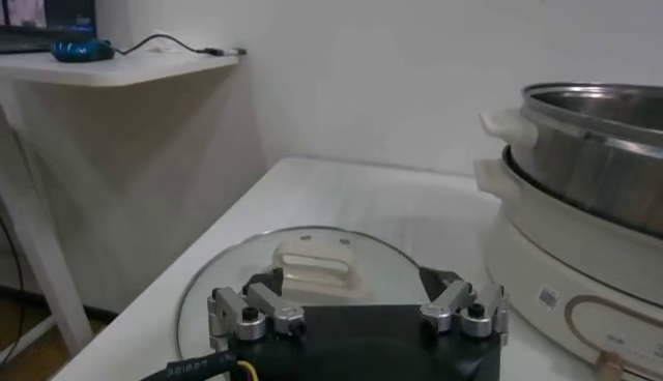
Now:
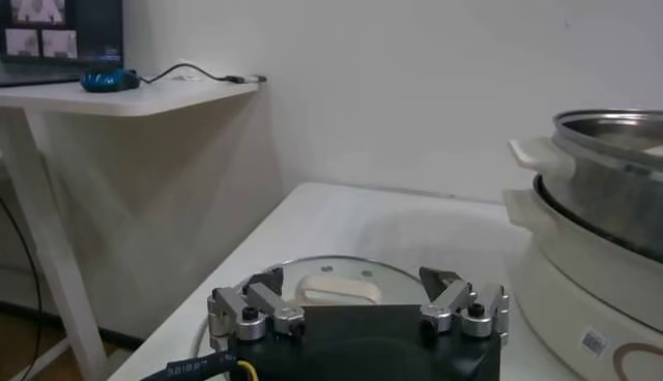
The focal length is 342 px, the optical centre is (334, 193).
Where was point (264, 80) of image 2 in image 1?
[244, 53]
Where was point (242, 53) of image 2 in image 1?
[221, 24]
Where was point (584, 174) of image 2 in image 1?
[546, 141]
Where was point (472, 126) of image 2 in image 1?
[451, 101]
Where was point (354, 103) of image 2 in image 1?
[335, 76]
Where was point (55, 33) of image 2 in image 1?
[22, 2]
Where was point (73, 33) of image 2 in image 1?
[40, 2]
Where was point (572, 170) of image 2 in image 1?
[535, 137]
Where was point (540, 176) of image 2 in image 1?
[509, 147]
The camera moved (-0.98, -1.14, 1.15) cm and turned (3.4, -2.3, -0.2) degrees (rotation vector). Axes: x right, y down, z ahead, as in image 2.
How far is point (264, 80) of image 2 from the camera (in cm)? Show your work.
In image 1: (244, 53)
Lens distortion: small
Without the rotation = (244, 53) rotated by (-3.4, 2.3, 0.2) degrees = (261, 77)
Shift in x = 261 − 264 = -3 px, too small to triangulate
Depth by eye ≈ 73.0 cm
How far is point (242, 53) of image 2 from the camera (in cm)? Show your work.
In image 1: (221, 24)
Lens distortion: small
Without the rotation = (221, 24) rotated by (-3.4, 2.3, 0.2) degrees = (239, 50)
Shift in x = 239 − 242 = -3 px, too small to triangulate
Depth by eye ≈ 72.6 cm
